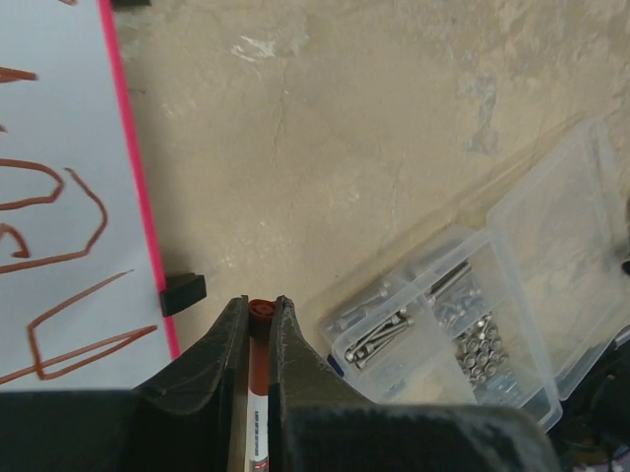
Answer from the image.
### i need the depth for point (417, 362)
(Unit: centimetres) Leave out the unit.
32.4

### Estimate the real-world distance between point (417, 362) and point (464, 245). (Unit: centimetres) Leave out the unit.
9.6

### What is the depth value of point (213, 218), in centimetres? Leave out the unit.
24.4

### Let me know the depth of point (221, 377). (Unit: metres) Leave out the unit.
0.081

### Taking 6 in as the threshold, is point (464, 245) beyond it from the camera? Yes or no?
Yes

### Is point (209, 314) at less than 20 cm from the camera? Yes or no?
No

